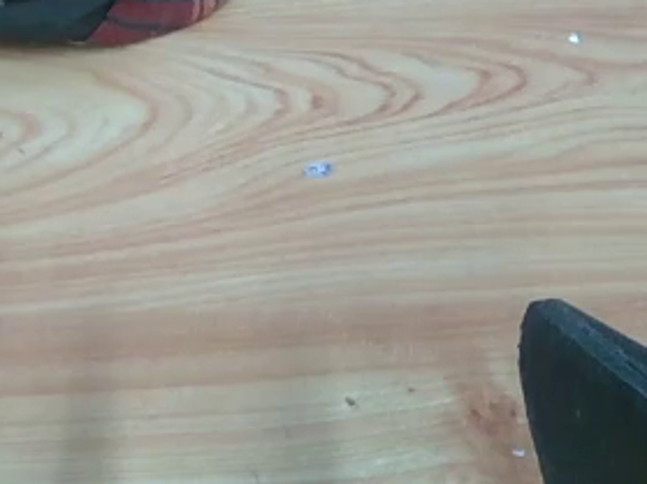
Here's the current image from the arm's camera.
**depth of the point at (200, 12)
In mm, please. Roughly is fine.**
Roughly 278 millimeters.

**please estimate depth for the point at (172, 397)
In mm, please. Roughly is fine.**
Roughly 228 millimeters.

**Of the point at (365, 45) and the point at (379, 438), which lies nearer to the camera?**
The point at (379, 438).

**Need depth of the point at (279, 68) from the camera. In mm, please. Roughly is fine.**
Roughly 273 millimeters.

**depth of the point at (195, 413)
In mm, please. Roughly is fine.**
Roughly 227 millimeters.

